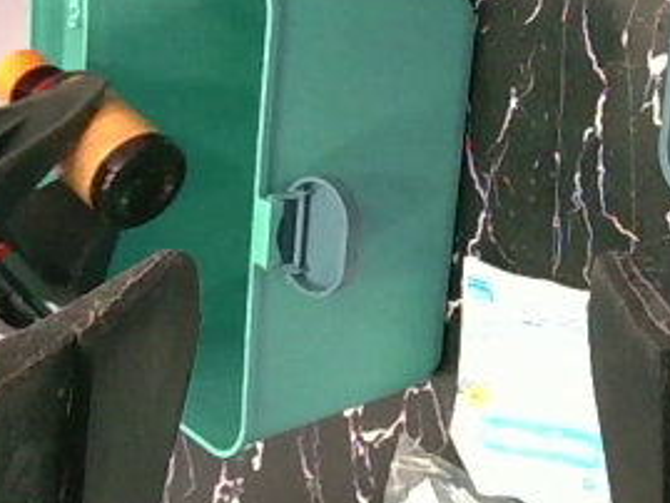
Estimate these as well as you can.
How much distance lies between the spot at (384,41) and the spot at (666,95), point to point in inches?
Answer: 5.0 inches.
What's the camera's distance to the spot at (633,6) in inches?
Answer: 15.3 inches.
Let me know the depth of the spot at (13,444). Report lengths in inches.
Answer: 3.4 inches.
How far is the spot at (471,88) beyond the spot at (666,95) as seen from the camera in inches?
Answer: 4.4 inches.
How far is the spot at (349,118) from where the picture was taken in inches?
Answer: 16.4 inches.
